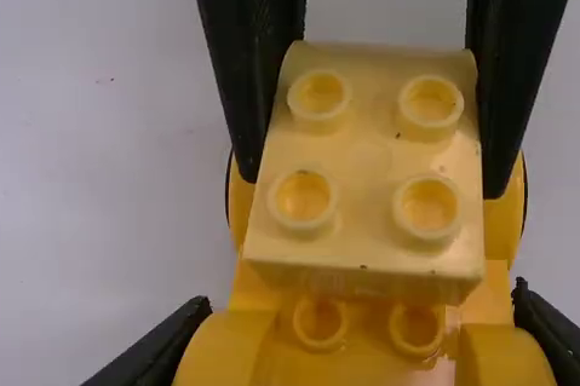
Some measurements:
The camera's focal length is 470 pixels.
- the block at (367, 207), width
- Roughly 3.4 centimetres
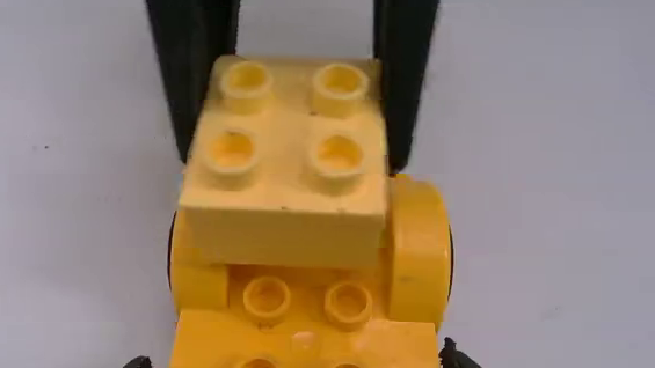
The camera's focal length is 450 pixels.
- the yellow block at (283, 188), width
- Roughly 3.3 centimetres
